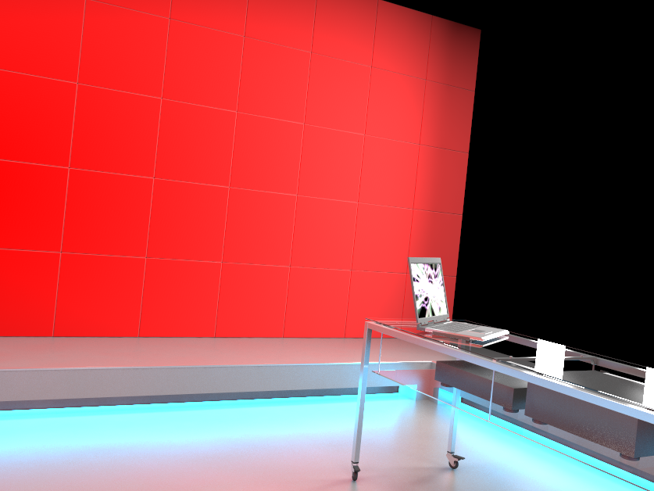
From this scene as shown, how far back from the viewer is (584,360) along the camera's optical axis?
2.41 m

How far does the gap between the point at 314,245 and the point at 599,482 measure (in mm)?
2437

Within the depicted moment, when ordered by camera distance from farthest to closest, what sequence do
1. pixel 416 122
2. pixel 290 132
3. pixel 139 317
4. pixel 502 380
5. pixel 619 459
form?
pixel 416 122 > pixel 290 132 > pixel 139 317 > pixel 502 380 > pixel 619 459

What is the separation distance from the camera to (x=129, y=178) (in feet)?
14.0

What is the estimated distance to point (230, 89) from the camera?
179 inches

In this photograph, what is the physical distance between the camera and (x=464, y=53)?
5.45m

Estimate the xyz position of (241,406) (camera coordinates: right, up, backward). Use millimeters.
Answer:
(-483, -908, -3938)

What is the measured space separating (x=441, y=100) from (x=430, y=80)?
18cm

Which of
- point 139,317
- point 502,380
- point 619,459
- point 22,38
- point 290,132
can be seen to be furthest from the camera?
point 290,132

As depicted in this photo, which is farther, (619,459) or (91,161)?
(91,161)

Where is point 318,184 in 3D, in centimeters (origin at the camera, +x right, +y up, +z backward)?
(-6, 43, -491)

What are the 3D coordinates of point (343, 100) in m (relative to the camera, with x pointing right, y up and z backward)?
(0.12, 1.04, -4.95)

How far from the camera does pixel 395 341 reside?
5188 mm

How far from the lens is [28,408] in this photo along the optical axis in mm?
3538

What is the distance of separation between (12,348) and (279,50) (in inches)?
98.1

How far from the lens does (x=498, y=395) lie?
8.07 feet

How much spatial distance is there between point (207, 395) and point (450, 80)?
10.0 ft

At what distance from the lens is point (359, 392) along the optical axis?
9.74ft

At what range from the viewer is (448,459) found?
323cm

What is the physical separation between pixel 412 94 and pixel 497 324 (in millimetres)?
1841

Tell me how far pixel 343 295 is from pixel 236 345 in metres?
0.98

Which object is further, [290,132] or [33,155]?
[290,132]
